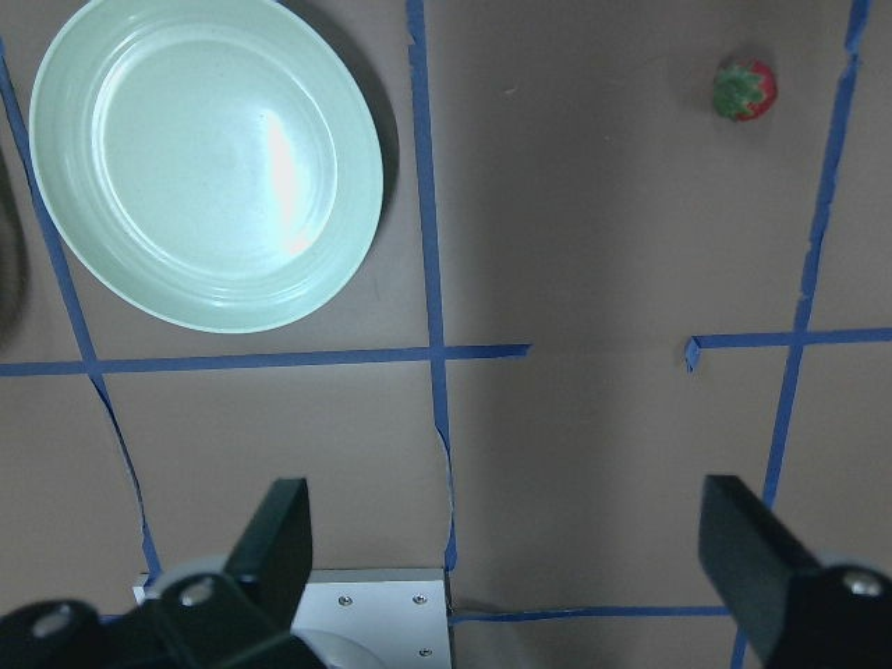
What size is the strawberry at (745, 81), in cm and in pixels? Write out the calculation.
True span ≈ 3.1 cm
Edge pixels: (745, 60), (745, 120)
Span in the image = 120 − 60 = 60 px
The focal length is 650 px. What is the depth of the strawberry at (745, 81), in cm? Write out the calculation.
Distance from the camera = focal length × true span ÷ span in the image = 650 × 3.1 ÷ 60 = 33.6 cm
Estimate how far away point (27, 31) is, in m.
0.359
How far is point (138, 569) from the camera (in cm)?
52.6
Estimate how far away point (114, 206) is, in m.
0.391
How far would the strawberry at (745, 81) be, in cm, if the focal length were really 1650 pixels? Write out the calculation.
Distance from the camera = focal length × true span ÷ span in the image = 1650 × 3.1 ÷ 60 = 85.2 cm
